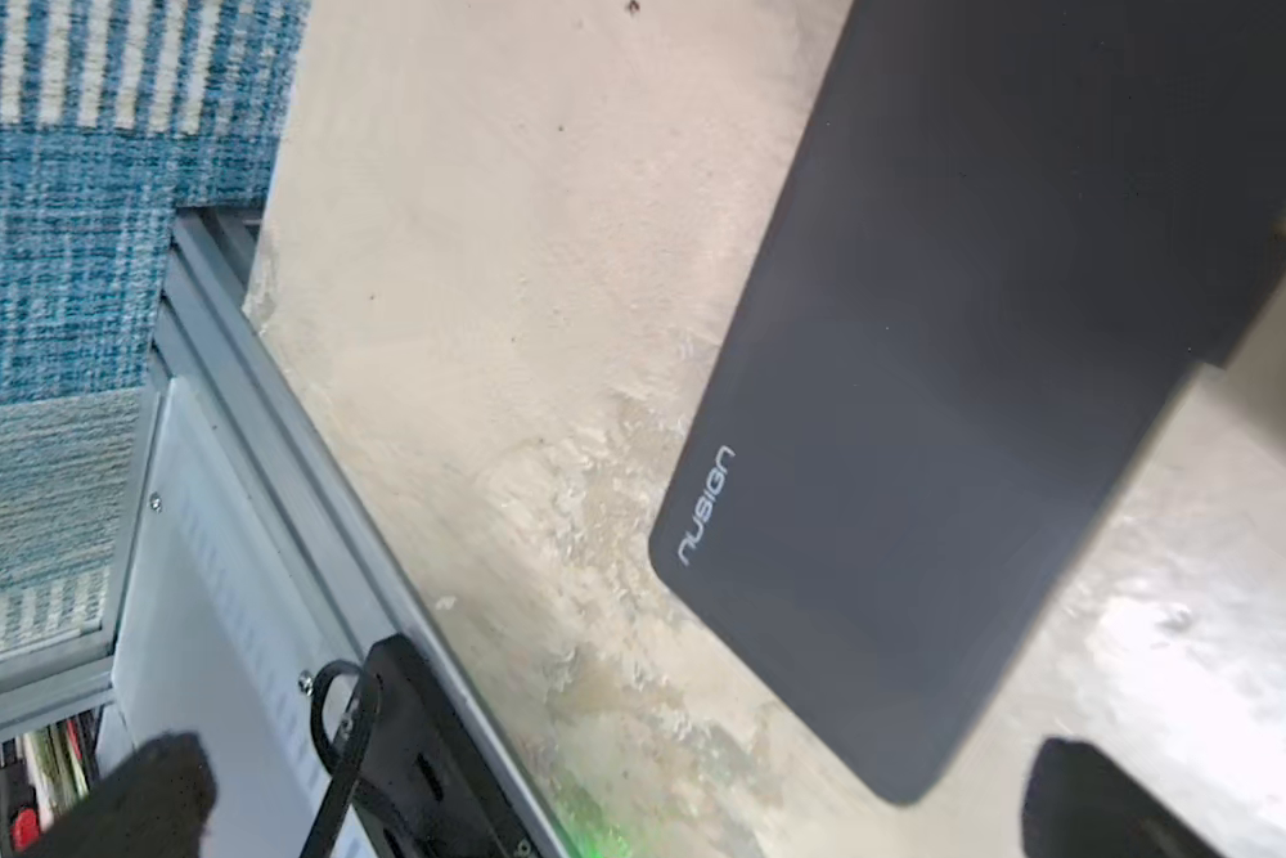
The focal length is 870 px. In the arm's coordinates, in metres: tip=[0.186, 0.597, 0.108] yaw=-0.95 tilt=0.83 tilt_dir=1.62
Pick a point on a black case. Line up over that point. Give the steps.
Black case: at (1068, 140)
Spot straight below the gripper: (960, 570)
Error right in the image: about 0.019 m
Error up in the image: about 0.074 m
Image right, in the arm's axes = (cos(yaw), sin(yaw)) = (cos(-0.95), sin(-0.95)) = (0.582, -0.813)
Image up, in the arm's axes = (-sin(yaw), cos(yaw)) = (0.813, 0.582)
Move = error right * image right + error up * image up = 0.019 * (0.582, -0.813) + 0.074 * (0.813, 0.582) = (0.071, 0.028) m
New position = tip + move = (0.186, 0.597) + (0.071, 0.028) = (0.257, 0.625) m
Length of the move = sqrt(0.071^2 + 0.028^2) = 0.076 m
Already lined up (within 0.02 m)? 0.076 >= 0.02, so no
